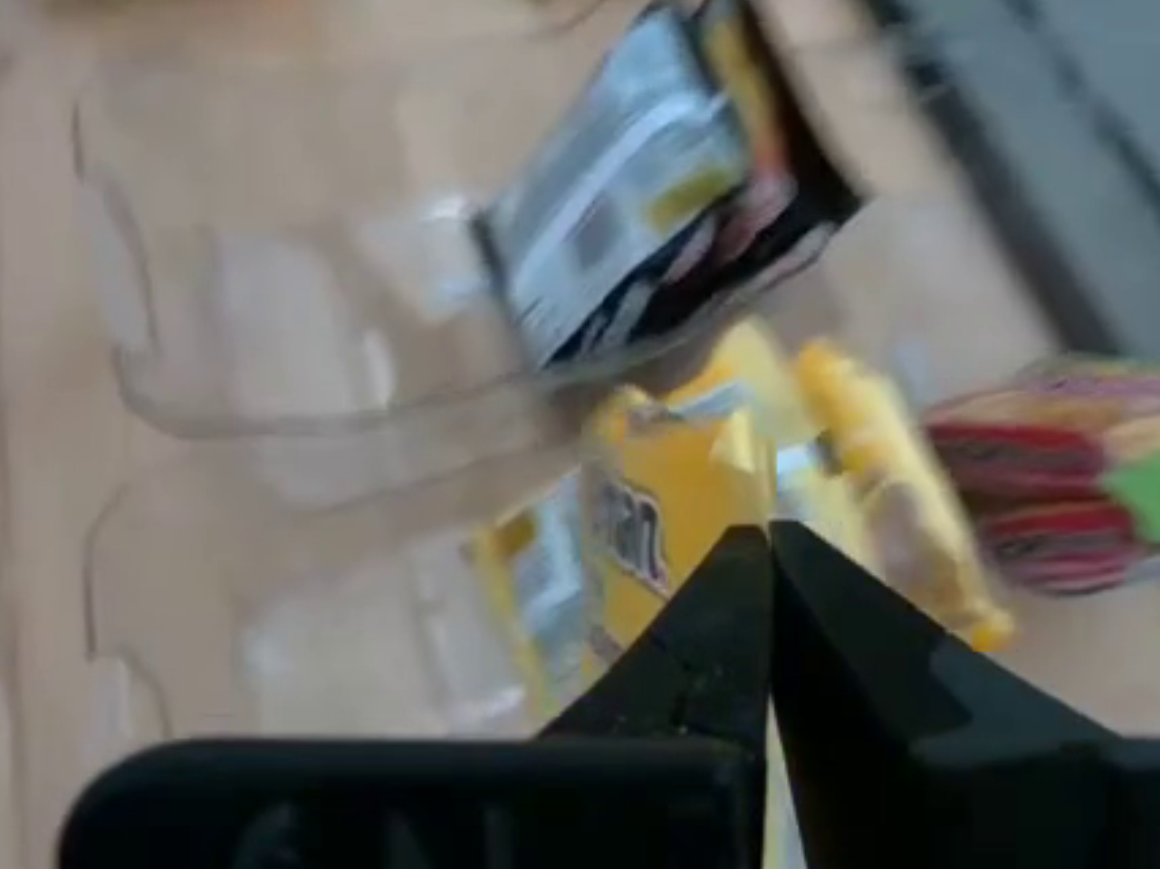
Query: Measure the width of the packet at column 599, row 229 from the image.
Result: 5.0 inches
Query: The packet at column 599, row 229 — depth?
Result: 13.7 inches
